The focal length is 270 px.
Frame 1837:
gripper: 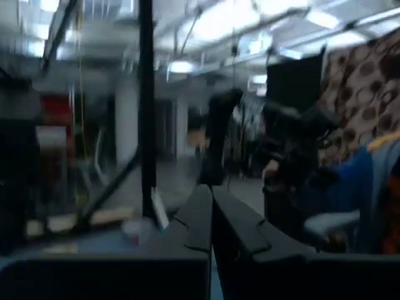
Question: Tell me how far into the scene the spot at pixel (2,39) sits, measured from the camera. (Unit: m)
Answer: Somewhere near 3.51 m.

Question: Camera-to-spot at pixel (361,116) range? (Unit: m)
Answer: I'd estimate 1.95 m.

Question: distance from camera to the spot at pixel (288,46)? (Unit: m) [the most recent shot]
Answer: Looks like 3.72 m.

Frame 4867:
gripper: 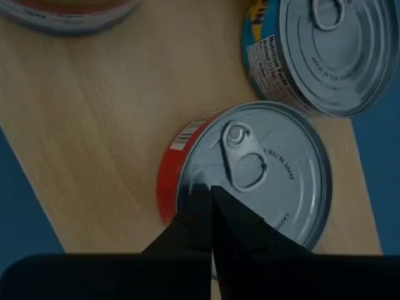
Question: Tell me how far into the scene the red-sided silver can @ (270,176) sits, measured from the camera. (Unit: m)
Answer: It's about 0.13 m away.

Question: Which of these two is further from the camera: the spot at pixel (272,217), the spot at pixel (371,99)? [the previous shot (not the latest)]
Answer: That's the spot at pixel (272,217).

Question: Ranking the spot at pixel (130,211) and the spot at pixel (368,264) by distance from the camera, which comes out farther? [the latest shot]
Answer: The spot at pixel (130,211) is the more distant one.

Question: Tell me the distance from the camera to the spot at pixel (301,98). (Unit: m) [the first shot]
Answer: Roughly 2.06 m from the viewpoint.

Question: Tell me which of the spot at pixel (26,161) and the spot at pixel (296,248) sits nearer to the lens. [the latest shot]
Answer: It's the spot at pixel (296,248).

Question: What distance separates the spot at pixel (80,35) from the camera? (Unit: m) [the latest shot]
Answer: Close to 0.12 m.

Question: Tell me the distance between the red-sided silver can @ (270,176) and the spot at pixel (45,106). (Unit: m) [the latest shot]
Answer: 0.11 m

